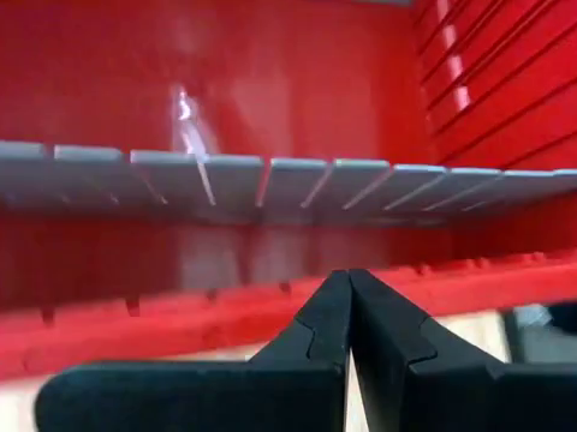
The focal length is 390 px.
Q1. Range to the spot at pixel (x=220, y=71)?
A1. 30.8 cm.

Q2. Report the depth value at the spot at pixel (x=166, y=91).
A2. 29.7 cm.

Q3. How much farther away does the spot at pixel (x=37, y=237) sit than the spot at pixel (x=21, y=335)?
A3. 11.4 cm.

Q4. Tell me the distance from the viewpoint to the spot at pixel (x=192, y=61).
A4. 30.6 cm.

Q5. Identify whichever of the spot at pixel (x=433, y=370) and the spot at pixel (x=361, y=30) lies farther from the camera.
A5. The spot at pixel (x=361, y=30).

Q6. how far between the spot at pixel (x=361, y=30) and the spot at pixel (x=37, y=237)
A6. 29.5 cm.

